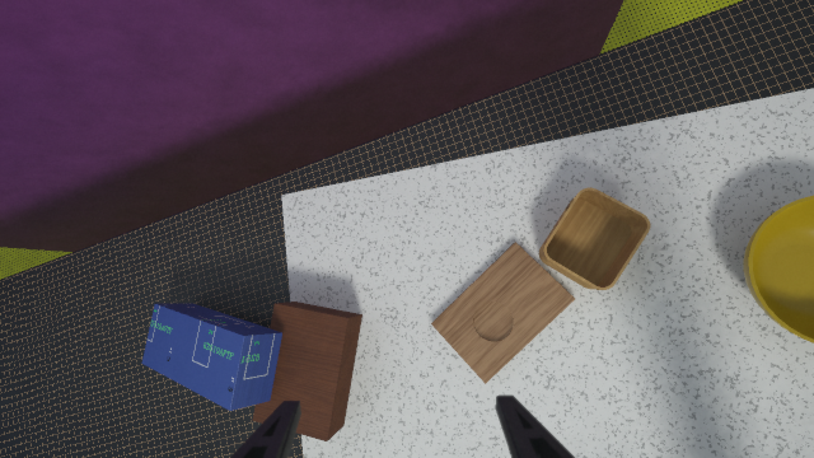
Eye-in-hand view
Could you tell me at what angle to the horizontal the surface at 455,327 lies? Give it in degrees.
About 0°
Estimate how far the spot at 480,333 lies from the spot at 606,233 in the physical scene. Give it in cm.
About 17 cm
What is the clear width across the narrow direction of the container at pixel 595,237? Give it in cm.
About 6 cm
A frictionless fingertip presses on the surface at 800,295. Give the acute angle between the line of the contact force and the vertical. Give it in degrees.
About 2°
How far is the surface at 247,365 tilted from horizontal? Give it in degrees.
About 72°
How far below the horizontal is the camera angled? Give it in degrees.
About 75°
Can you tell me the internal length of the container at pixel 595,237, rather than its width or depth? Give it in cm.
About 8 cm
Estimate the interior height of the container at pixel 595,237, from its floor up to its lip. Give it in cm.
About 4 cm
